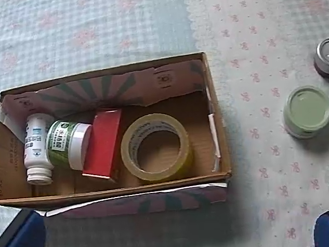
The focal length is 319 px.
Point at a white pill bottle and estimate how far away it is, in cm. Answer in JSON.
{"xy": [36, 150], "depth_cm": 43.8}
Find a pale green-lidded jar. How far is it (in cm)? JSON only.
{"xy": [306, 111], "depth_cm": 41.8}
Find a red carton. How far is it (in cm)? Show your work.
Position in the image: (102, 145)
Edges: (97, 177), (111, 110)
Apparent size = √((111 − 97)² + (177 − 110)²) = 68 px
Physical size ≈ 10.0 cm
Distance from the camera = focal length × physical size ÷ apparent size = 319 × 10.0 ÷ 68 = 46.9 cm
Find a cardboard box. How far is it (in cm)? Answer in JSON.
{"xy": [11, 179], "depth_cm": 41.3}
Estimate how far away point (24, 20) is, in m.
0.614
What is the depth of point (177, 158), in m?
0.415
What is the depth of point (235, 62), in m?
0.503
